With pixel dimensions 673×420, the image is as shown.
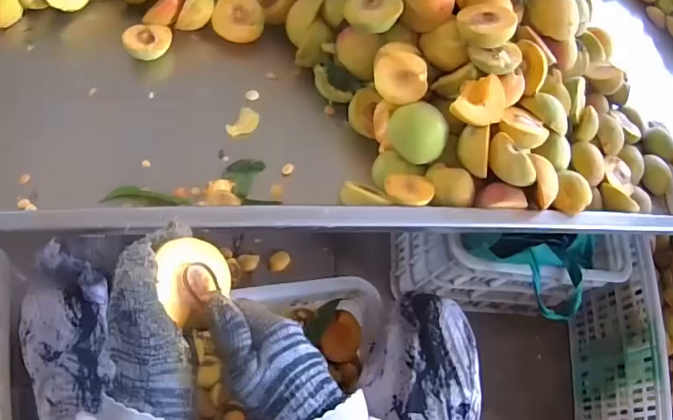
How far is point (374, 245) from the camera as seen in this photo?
38.09 inches

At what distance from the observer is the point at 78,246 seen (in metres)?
0.572

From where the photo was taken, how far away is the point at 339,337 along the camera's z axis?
26.23 inches

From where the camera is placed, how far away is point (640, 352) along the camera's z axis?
81.5cm

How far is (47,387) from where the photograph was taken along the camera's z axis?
41.3cm

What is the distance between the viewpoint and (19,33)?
0.571m

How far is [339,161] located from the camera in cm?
57.7

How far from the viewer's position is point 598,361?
93.2cm

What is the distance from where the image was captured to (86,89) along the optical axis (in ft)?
1.784
